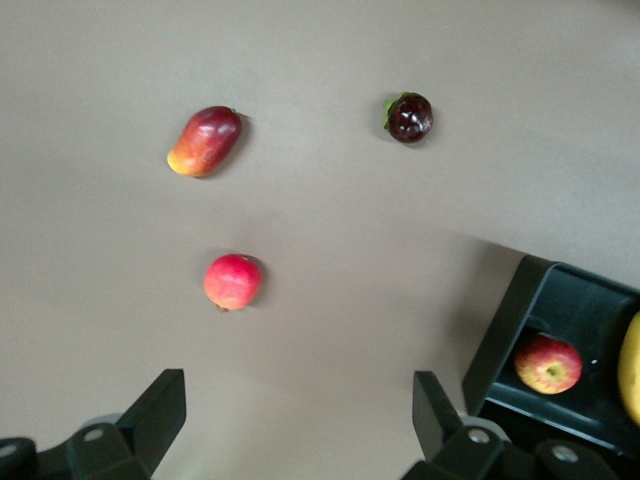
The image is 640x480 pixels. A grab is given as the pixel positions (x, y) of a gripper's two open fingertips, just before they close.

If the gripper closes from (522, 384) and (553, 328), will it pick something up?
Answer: Yes

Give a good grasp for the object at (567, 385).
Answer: [[514, 378], [572, 338]]

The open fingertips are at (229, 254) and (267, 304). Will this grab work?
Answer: No

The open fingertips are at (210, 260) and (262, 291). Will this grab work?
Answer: Yes

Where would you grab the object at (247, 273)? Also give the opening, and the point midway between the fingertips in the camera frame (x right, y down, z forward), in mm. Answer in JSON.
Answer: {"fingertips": [[216, 254], [252, 305]], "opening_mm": 90, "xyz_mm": [-129, 52, 563]}

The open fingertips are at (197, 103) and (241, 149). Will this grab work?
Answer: Yes

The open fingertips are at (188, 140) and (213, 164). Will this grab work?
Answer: No

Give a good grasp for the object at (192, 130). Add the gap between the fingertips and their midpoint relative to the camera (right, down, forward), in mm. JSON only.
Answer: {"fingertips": [[179, 130], [225, 170]], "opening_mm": 87, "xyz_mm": [-171, -134, 549]}

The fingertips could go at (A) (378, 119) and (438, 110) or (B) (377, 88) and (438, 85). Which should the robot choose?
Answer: A

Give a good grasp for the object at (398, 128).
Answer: [[380, 108], [437, 131]]

